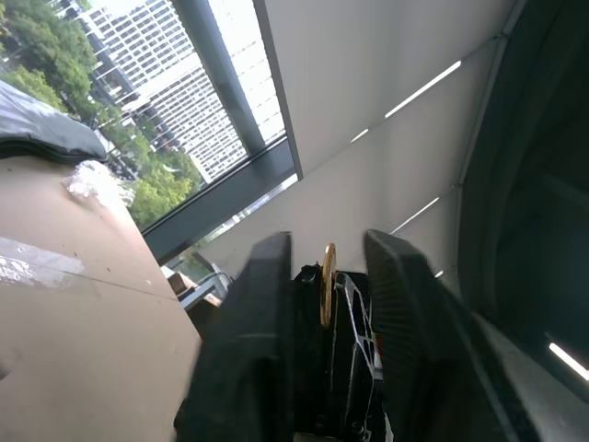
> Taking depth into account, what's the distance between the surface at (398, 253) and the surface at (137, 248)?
It comes to 69.2 centimetres.
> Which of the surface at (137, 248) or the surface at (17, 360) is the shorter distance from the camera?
It's the surface at (17, 360).
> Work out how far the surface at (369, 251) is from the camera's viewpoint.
I'd say 9.5 centimetres.
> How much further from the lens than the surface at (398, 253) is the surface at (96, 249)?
Something like 44.8 centimetres.
